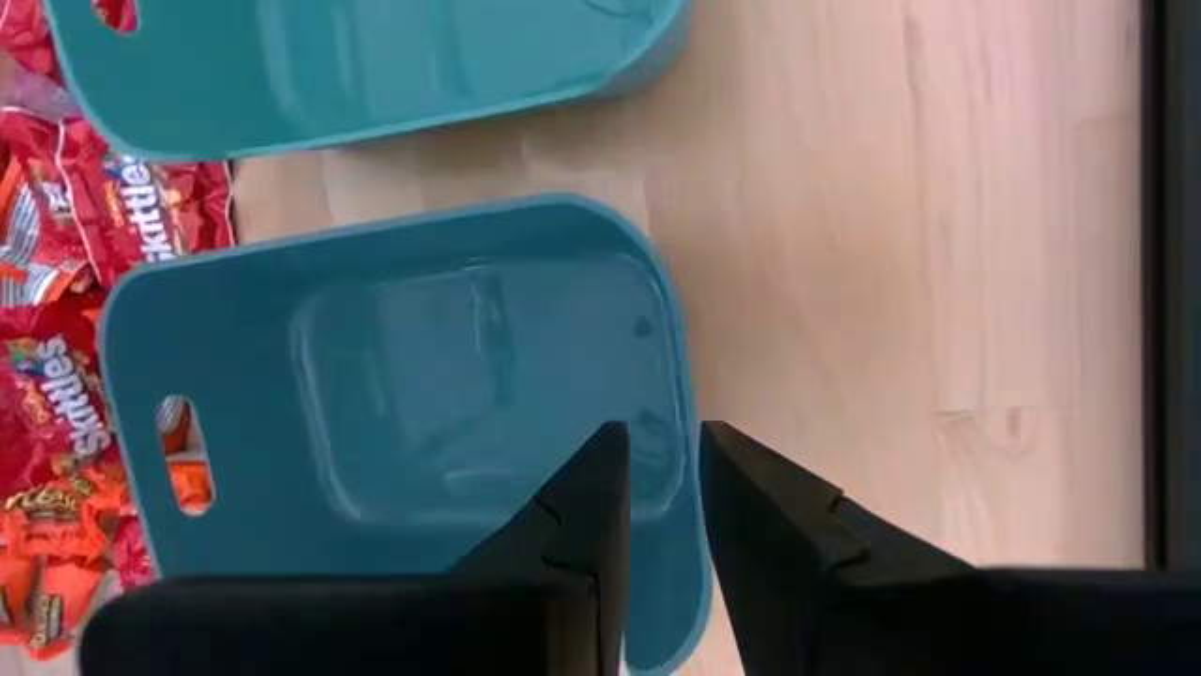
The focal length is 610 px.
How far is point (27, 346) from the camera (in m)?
0.271
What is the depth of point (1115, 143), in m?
0.192
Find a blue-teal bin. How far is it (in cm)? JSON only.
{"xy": [239, 77], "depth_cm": 23.7}
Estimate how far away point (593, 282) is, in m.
0.237
